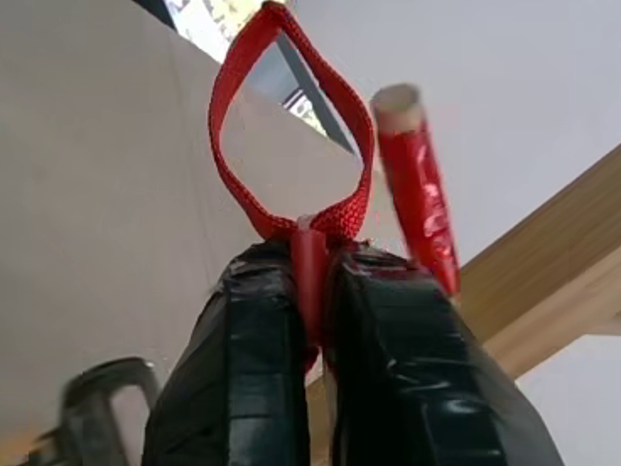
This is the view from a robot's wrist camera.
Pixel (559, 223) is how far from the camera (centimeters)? Maybe 13.9 cm.
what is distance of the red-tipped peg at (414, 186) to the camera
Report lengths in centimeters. I'd estimate 11.0 cm.
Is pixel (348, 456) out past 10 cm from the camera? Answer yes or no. No.
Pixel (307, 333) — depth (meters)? 0.086 m.
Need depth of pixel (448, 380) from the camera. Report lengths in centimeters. Looks like 6.5 cm.
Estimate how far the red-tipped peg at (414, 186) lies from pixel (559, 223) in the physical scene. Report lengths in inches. That's roughly 1.7 in.
